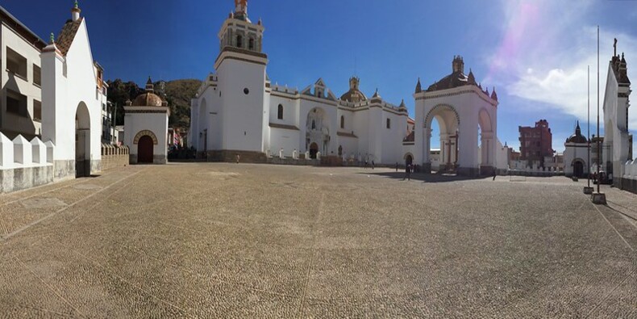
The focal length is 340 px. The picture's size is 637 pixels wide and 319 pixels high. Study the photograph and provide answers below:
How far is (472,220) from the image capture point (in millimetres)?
6383

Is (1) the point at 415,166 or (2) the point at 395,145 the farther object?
(2) the point at 395,145

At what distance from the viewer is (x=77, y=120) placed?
504 inches

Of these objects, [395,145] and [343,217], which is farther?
[395,145]

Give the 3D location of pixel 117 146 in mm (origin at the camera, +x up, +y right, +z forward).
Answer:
(694, -10823, 18375)

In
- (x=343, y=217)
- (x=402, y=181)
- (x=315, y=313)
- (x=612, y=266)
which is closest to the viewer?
(x=315, y=313)

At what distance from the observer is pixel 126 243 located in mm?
4316

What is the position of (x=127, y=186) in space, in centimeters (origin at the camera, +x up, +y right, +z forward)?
(-72, -499, 894)

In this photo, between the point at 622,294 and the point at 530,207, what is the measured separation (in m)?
5.35

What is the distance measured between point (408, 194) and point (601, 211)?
4.42 metres

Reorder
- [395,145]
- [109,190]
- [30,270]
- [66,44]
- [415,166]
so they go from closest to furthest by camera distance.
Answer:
[30,270] < [109,190] < [66,44] < [415,166] < [395,145]

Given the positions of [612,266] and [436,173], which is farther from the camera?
[436,173]

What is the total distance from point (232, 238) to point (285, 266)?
1.27m

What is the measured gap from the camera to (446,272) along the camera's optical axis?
3.72 metres

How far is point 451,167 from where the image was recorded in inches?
1151

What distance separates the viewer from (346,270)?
3689 mm

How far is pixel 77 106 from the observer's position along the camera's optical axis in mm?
11172

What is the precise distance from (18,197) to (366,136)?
120 feet

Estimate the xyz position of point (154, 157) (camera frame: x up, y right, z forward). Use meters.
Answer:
(0.16, -11.02, 22.94)

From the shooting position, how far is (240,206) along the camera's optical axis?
6.94 meters

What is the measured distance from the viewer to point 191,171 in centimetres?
1414

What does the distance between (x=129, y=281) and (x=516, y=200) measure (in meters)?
9.34

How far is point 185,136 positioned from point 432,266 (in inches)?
2215
